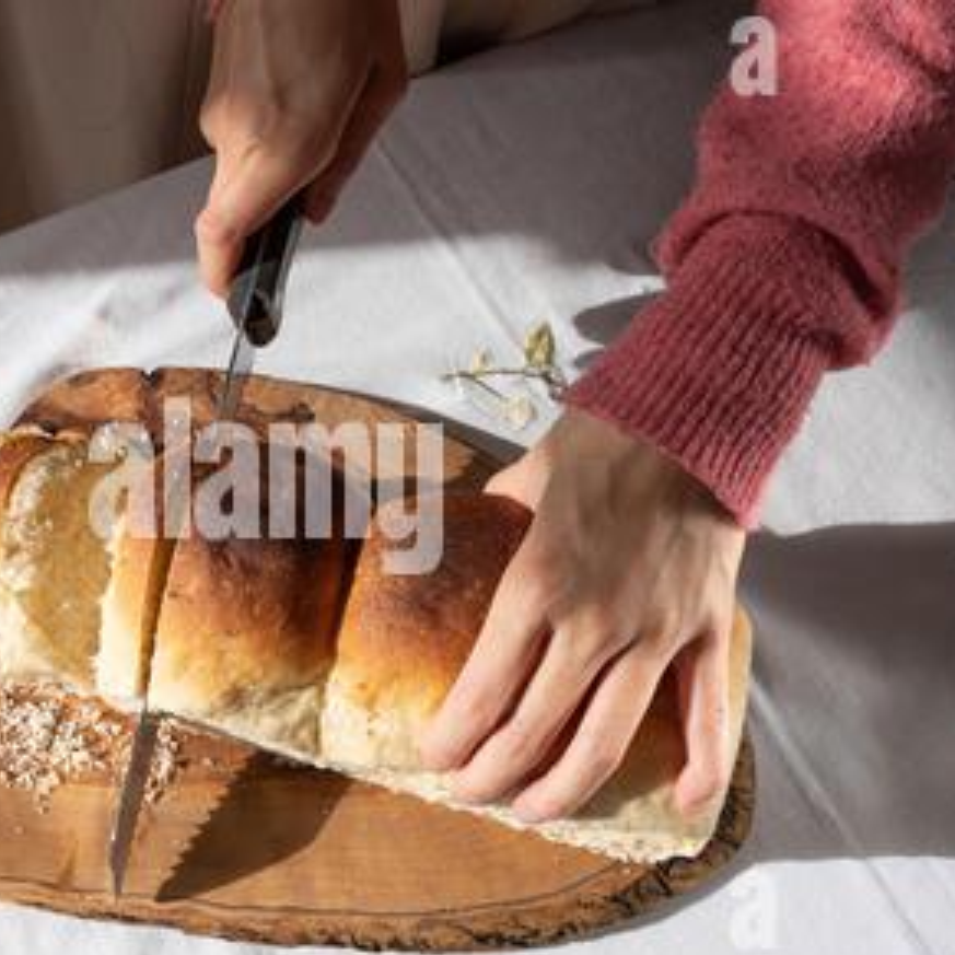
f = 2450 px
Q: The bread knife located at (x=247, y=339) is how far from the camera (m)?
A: Around 0.886 m
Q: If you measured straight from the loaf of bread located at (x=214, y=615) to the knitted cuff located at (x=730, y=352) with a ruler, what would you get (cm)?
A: Around 19.7 cm
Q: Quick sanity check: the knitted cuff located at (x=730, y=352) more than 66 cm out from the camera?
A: Yep
